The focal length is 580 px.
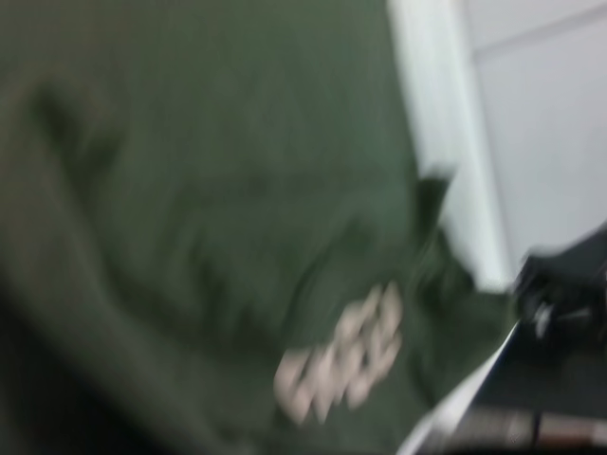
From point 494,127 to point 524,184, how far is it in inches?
3.97

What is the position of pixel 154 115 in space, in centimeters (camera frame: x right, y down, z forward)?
(-6.5, -5.3, 26.5)

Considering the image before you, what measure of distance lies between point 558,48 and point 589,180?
19.9cm

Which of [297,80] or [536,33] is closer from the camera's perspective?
[297,80]

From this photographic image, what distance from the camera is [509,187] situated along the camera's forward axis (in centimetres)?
92.3

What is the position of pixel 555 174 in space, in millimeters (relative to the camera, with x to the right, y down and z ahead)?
(392, -86, 886)

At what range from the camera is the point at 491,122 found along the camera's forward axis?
922 mm

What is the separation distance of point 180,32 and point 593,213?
0.768m

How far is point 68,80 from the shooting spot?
22.5cm

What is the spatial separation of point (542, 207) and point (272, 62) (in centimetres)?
67.4

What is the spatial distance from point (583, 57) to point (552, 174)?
0.174 m

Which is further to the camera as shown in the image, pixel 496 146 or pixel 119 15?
pixel 496 146

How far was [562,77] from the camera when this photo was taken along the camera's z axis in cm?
85.8

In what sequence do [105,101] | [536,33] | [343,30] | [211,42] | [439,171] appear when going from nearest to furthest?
[105,101] → [211,42] → [343,30] → [439,171] → [536,33]

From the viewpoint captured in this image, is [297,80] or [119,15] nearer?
[119,15]

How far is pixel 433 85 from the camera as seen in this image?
69.9 centimetres

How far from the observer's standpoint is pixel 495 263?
84.4 cm

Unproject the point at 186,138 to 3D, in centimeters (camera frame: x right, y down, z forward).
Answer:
(-5.4, -4.5, 28.3)

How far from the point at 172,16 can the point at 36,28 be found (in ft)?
0.269

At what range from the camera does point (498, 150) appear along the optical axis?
924mm

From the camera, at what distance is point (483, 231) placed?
0.809 meters

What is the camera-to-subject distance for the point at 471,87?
0.894 meters

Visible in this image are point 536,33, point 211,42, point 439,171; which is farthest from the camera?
point 536,33
